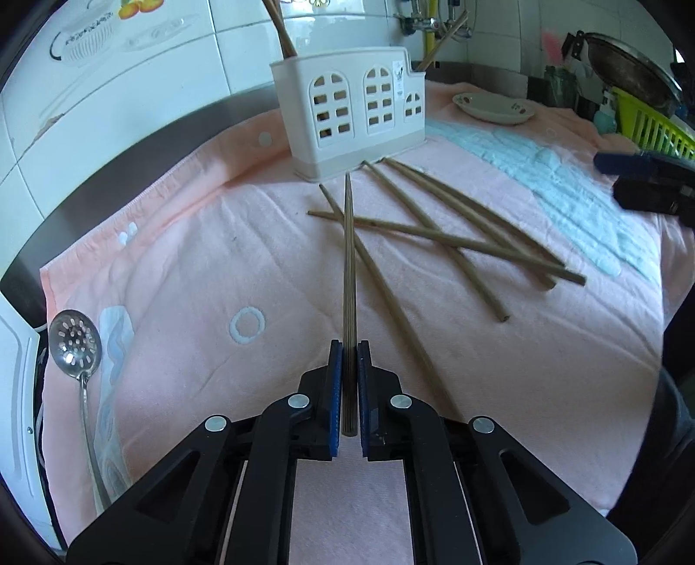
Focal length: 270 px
### Guess how far the white holder at pixel 347,126 is from the lens.
256 millimetres

### Who is nearer to the camera, the spot at 461,253 or the spot at 443,163?
the spot at 461,253

### From the viewpoint of this shot, is the spot at 539,170 under 100 millimetres away?
no

### What is the range offset of the spot at 397,87 behind the pink towel at pixel 182,278?
52 millimetres

